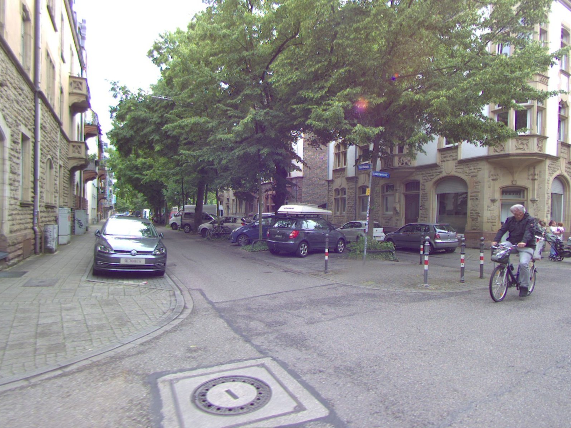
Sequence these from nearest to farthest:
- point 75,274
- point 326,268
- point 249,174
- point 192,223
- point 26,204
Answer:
point 75,274
point 326,268
point 26,204
point 249,174
point 192,223

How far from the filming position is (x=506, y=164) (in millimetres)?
18226

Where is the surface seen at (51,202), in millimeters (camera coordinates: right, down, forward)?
(-9863, -483, 14302)

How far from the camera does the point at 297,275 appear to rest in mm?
8705

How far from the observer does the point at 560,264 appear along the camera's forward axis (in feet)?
40.8

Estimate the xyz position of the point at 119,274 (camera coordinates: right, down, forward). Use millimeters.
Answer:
(-4062, 1414, 8344)

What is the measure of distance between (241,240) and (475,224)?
12.2m

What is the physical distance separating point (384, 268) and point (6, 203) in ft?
33.8

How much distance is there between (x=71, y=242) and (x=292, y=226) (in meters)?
9.72

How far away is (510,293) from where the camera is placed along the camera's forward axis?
23.1 feet

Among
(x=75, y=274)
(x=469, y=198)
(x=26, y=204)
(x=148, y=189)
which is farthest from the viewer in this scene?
(x=148, y=189)

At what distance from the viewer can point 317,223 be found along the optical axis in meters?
13.9

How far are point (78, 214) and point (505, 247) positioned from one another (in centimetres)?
2357

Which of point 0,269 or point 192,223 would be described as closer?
point 0,269

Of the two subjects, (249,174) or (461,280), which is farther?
(249,174)

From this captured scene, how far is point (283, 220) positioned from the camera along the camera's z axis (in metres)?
14.3

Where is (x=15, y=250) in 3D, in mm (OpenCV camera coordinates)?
(-7643, 993, 9532)

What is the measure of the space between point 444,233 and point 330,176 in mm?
14838

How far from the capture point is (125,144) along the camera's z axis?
2535 cm

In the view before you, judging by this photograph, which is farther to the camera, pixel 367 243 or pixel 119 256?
pixel 367 243

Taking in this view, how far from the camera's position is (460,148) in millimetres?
19671

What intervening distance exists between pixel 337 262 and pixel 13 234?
30.6 ft

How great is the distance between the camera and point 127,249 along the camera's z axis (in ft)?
27.0
